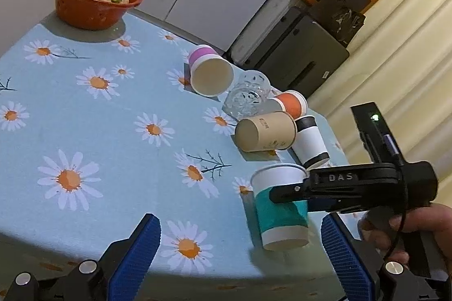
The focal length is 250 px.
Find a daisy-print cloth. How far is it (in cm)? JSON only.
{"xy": [82, 134], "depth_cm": 23.2}
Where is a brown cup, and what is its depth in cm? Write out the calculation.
Position in the image: (267, 131)
Opposite edges: (263, 114), (266, 150)
Apparent span = sqrt((266 - 263)^2 + (150 - 114)^2) = 36 px
Physical span: about 5.6 cm
Distance = focal length * physical span / apparent span = 250 * 5.6 / 36 = 38.9 cm
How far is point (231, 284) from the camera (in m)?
0.260
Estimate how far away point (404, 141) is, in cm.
97.0
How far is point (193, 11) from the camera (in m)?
1.466
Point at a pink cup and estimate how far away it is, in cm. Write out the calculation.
Position in the image: (211, 73)
Opposite edges: (193, 89), (221, 57)
Apparent span = sqrt((221 - 193)^2 + (89 - 57)^2) = 43 px
Physical span: about 7.2 cm
Distance = focal length * physical span / apparent span = 250 * 7.2 / 43 = 41.9 cm
